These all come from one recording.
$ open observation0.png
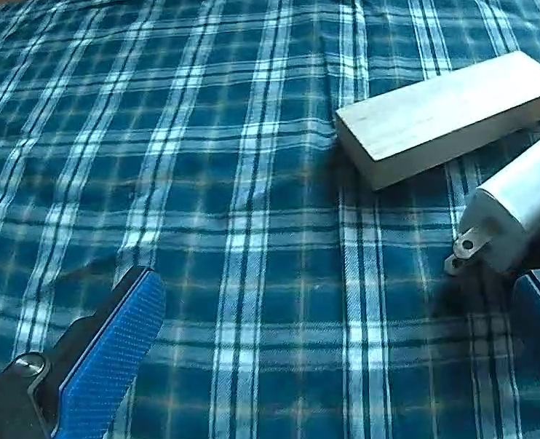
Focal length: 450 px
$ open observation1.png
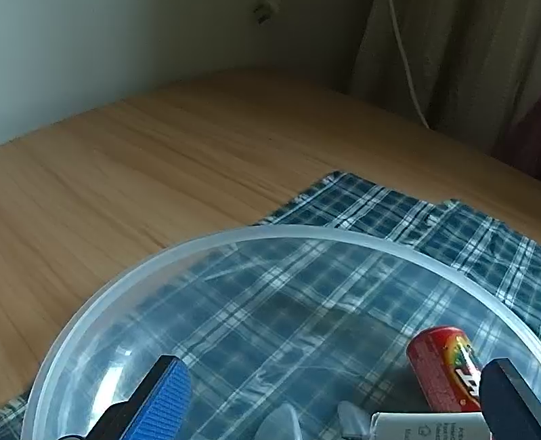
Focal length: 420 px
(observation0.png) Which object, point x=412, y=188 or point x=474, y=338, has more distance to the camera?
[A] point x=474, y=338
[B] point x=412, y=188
B

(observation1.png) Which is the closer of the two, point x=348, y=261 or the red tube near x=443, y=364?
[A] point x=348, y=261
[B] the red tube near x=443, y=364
B

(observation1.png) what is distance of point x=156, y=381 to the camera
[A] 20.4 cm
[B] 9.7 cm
B

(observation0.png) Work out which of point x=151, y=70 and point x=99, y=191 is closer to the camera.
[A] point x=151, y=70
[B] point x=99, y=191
B

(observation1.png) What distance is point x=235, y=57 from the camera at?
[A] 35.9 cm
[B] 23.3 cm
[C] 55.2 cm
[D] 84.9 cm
C

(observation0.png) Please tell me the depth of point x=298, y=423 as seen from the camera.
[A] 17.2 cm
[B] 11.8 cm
B

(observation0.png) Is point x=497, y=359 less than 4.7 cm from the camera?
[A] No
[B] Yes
A

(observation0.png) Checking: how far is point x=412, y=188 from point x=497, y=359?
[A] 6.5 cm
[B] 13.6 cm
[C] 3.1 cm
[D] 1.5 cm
A

